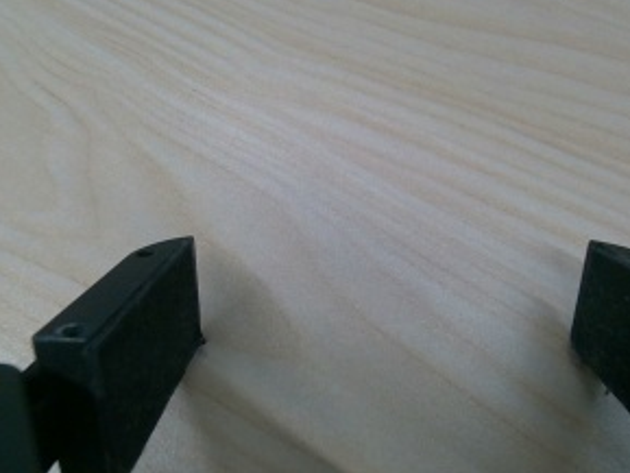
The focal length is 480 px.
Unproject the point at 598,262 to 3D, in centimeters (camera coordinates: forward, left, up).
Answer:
(7.8, -4.9, -0.4)

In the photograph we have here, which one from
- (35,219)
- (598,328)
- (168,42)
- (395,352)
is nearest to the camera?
(598,328)

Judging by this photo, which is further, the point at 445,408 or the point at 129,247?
the point at 129,247

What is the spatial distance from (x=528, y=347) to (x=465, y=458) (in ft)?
0.09

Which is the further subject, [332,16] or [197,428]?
[332,16]

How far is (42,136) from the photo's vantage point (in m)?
0.13

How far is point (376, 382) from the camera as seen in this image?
0.317 ft

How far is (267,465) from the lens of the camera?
91mm

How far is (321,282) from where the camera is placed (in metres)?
0.11

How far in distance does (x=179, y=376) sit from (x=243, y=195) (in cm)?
5.0

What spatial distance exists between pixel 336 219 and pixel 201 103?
54 millimetres

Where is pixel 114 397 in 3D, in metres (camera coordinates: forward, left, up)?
(0.062, 0.026, -0.021)

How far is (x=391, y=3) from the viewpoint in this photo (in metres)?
0.15

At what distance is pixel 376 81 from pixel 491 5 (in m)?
0.05

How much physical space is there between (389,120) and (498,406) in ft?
0.25

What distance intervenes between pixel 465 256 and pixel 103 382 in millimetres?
80

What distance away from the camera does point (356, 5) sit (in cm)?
15.3

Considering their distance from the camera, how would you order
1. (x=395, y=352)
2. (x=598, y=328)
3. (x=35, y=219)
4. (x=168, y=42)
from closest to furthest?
1. (x=598, y=328)
2. (x=395, y=352)
3. (x=35, y=219)
4. (x=168, y=42)

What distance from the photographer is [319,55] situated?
0.14 meters

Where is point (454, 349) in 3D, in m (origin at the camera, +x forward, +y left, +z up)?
(0.099, -0.030, -0.024)

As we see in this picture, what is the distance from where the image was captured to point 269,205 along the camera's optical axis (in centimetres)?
11.8

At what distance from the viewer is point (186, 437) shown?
0.307ft

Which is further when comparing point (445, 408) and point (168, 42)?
point (168, 42)
